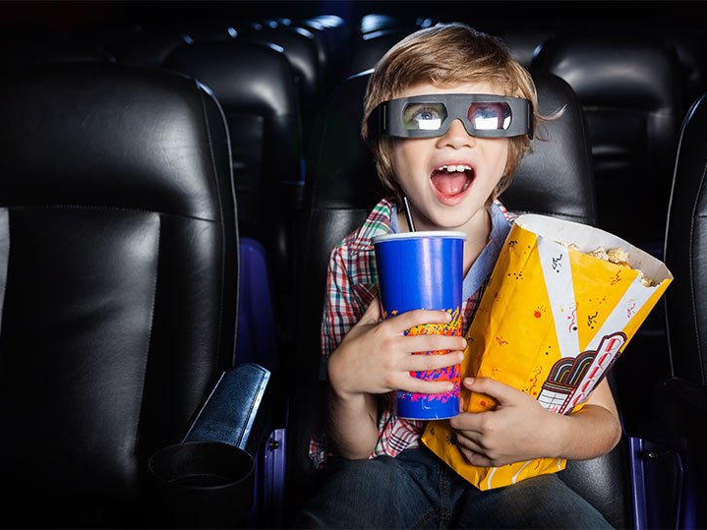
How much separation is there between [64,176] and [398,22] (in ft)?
10.4

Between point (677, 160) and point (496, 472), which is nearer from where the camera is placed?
point (496, 472)

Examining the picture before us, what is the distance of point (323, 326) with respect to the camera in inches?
47.8

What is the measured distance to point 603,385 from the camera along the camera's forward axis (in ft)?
3.46

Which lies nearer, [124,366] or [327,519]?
[327,519]

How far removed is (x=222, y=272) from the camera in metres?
1.19

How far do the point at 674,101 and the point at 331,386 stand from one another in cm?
172

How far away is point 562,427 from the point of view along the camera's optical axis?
896 mm

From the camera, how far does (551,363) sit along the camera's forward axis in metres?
0.84

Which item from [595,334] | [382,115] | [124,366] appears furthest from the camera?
[124,366]

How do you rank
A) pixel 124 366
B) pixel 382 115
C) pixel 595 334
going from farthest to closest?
pixel 124 366
pixel 382 115
pixel 595 334

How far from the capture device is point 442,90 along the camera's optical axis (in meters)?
1.05

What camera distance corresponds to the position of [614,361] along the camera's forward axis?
0.89 metres

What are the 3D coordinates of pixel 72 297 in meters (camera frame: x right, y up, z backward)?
(-0.57, -0.07, -1.25)

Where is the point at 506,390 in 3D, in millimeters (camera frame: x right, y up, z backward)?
(211, -173, -849)

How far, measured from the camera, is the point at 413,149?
104cm

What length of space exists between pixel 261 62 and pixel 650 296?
5.50 ft

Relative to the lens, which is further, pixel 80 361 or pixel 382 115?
pixel 80 361

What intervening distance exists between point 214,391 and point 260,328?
70 cm

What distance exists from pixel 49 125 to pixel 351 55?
160cm

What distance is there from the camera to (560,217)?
49.7 inches

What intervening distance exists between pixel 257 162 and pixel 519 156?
4.22 feet

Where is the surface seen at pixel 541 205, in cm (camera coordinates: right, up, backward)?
(39, 12, -128)
